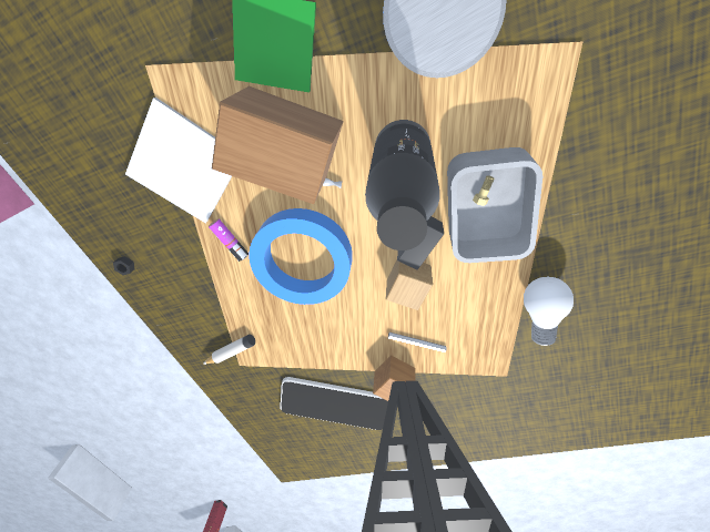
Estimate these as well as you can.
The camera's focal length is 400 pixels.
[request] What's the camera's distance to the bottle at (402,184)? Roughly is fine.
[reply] 25 cm
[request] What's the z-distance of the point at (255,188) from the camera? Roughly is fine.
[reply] 40 cm
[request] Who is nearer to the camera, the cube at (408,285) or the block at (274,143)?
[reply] the block
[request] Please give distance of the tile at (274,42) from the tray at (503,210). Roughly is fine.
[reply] 25 cm
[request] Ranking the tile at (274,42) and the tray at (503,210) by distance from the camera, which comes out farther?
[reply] the tray
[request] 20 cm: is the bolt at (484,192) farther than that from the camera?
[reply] yep
